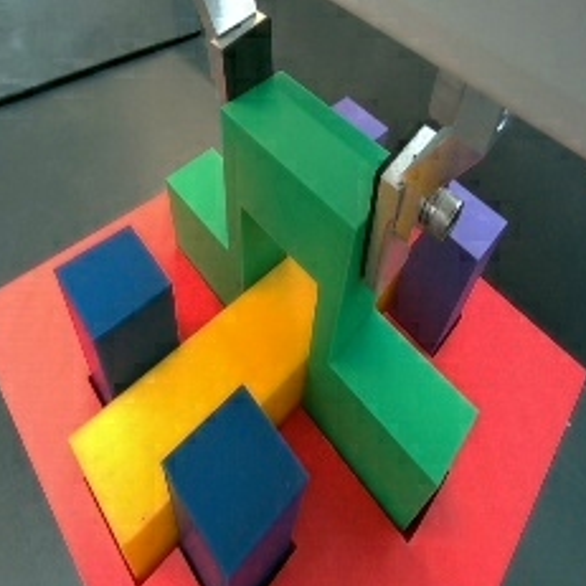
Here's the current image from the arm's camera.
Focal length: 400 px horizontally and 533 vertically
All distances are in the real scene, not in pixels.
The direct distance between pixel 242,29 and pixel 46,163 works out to 0.27 metres.
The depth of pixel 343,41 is 0.36 metres.
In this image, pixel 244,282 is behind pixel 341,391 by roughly 0.03 metres.
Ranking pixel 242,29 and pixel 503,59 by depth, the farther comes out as pixel 242,29.
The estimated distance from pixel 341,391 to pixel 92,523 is 0.10 metres.
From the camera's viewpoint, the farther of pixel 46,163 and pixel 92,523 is pixel 46,163.
